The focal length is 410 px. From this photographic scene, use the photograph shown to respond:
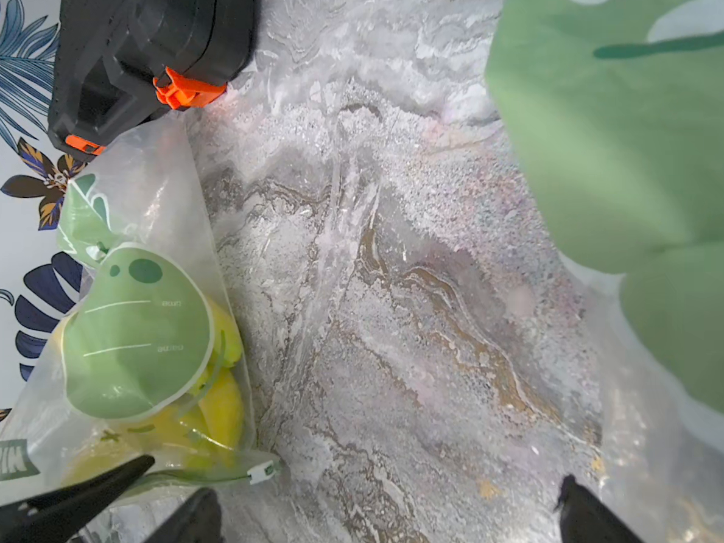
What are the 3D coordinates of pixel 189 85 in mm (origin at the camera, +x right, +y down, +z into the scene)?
(-140, -143, 353)

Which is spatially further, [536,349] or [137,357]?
[137,357]

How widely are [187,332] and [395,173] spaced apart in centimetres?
16.7

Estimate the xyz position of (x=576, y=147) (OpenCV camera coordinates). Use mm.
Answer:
(46, -24, 83)

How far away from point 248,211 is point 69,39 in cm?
35.4

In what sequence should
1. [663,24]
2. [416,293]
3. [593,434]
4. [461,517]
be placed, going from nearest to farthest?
[663,24]
[593,434]
[461,517]
[416,293]

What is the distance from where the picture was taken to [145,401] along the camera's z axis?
0.852 feet

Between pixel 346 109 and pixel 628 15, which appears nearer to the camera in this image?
pixel 628 15

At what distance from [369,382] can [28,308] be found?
28.40 inches

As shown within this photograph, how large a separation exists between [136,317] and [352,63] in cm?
20.1

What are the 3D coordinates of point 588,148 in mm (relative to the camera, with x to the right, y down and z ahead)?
(47, -24, 81)

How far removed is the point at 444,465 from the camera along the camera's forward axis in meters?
0.181

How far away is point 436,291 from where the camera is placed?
0.194m

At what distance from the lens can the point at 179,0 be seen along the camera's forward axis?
0.303 m

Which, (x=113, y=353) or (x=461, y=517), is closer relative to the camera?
(x=461, y=517)

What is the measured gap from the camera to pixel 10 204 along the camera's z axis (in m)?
0.682

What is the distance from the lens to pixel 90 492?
0.799ft

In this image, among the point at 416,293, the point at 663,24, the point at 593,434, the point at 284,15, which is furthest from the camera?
the point at 284,15

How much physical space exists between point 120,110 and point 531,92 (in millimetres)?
439

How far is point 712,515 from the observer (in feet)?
0.374

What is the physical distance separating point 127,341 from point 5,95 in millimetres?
638

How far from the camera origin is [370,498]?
0.210 meters

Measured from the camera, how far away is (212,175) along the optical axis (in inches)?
14.85
